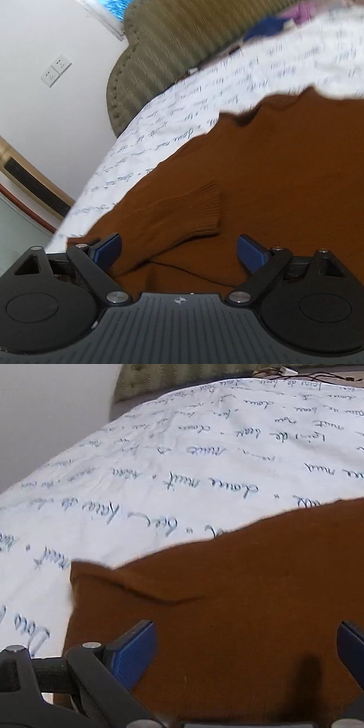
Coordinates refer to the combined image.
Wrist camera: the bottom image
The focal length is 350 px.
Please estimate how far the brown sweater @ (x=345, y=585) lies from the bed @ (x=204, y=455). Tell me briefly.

About 0.231 m apart.

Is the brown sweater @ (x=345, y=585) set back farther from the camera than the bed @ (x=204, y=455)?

no

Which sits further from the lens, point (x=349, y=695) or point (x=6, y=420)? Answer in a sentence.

Point (x=6, y=420) is further.

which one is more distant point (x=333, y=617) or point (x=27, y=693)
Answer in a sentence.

It's point (x=333, y=617).

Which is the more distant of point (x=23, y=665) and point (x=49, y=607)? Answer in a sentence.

Point (x=49, y=607) lies farther out.

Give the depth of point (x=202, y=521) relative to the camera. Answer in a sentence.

That's 0.301 m.

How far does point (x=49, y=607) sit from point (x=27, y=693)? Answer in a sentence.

It comes to 0.184 m.

